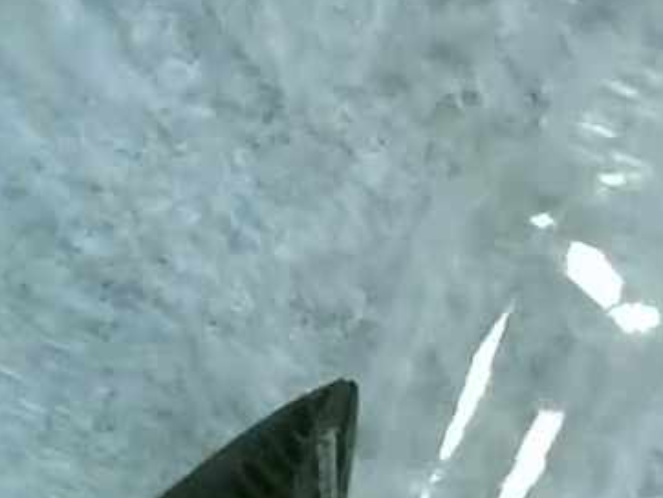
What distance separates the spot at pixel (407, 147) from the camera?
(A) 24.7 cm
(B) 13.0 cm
B

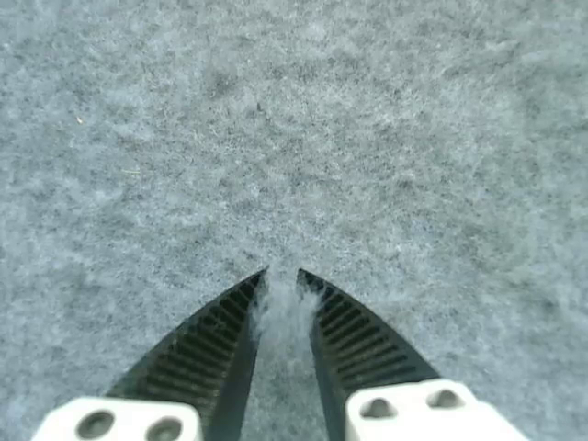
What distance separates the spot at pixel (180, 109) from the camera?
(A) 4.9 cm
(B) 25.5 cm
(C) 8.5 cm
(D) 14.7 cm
D

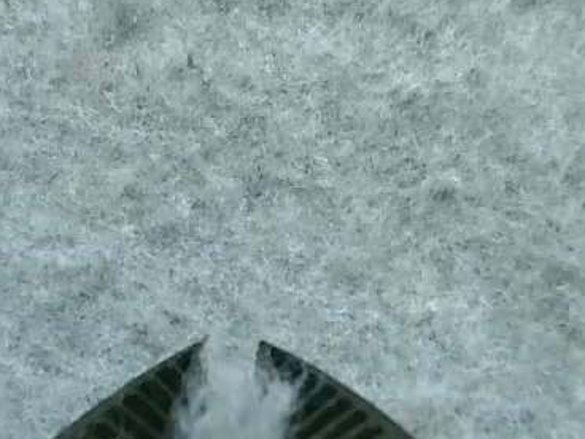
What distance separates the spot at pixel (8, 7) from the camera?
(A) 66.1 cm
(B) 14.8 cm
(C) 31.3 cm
B

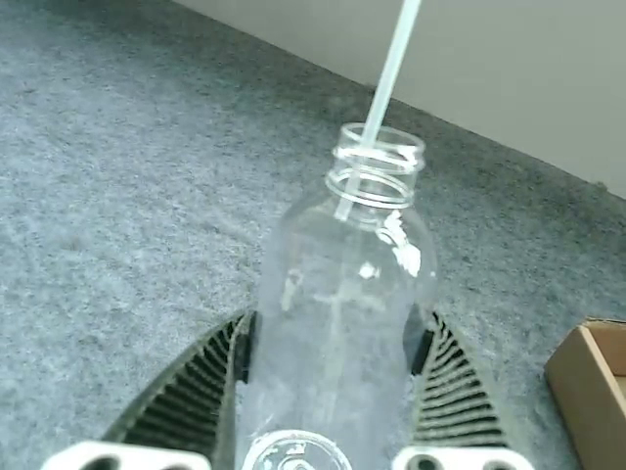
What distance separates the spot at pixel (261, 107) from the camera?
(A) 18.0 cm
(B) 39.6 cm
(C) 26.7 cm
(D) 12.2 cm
B

